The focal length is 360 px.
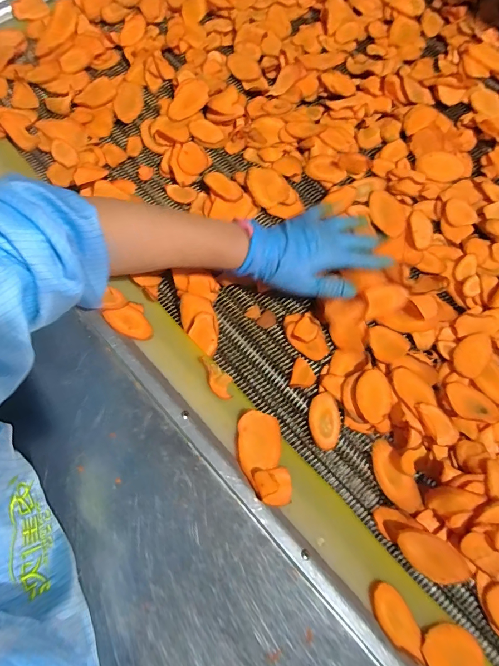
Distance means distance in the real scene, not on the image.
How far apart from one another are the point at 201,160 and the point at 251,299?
0.684ft

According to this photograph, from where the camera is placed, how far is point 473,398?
41.0 centimetres

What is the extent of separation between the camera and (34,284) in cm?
23.9

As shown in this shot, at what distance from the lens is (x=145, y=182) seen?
18.43 inches

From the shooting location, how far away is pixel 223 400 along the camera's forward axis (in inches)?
14.71

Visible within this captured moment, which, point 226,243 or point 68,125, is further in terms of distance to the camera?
point 68,125

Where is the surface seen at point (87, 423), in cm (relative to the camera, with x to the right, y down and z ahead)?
(-15.7, 8.5, 33.6)

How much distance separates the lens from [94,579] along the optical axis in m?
0.30

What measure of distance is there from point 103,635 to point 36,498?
0.437 ft

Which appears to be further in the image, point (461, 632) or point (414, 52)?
point (414, 52)

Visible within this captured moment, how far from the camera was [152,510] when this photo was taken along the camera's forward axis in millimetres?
325

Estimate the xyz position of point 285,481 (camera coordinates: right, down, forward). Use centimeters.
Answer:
(3.3, 14.2, 35.3)

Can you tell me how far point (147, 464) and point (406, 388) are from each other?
285 mm

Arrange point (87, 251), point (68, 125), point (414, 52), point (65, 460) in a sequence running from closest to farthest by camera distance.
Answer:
point (87, 251) < point (65, 460) < point (68, 125) < point (414, 52)

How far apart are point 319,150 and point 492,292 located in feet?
0.94

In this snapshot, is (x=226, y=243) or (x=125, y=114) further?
(x=125, y=114)

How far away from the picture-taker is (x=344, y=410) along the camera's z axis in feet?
1.34

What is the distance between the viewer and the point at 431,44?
582mm

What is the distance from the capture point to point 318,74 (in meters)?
0.52

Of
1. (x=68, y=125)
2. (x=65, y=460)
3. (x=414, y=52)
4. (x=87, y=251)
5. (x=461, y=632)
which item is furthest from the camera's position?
(x=414, y=52)

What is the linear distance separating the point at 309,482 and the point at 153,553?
0.16 m

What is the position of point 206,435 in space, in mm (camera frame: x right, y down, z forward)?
(-43, 97, 345)

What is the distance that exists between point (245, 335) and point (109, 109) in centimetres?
38.0
